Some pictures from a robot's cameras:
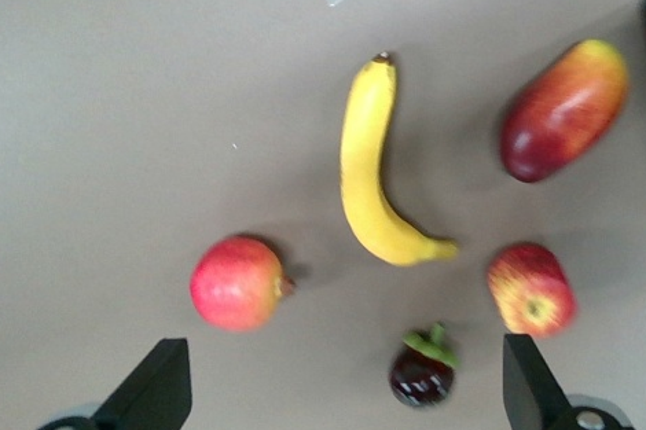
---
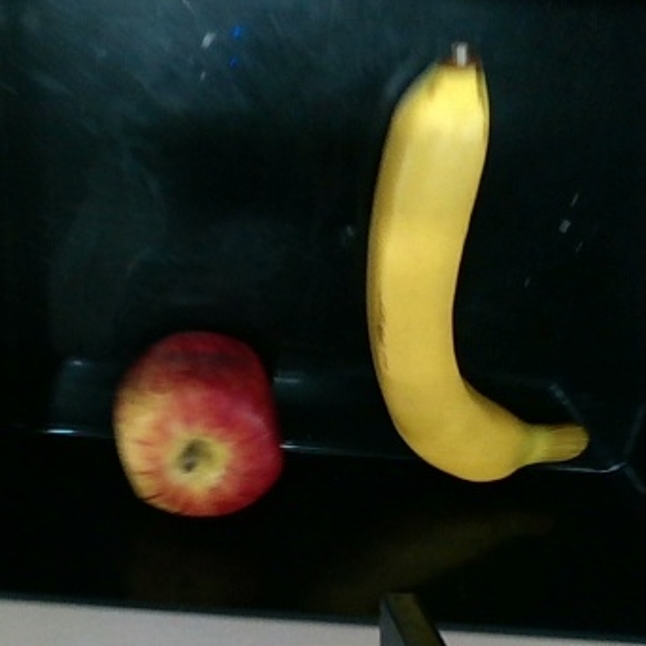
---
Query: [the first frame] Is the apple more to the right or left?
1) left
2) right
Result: 2) right
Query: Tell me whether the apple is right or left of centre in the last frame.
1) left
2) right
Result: 1) left
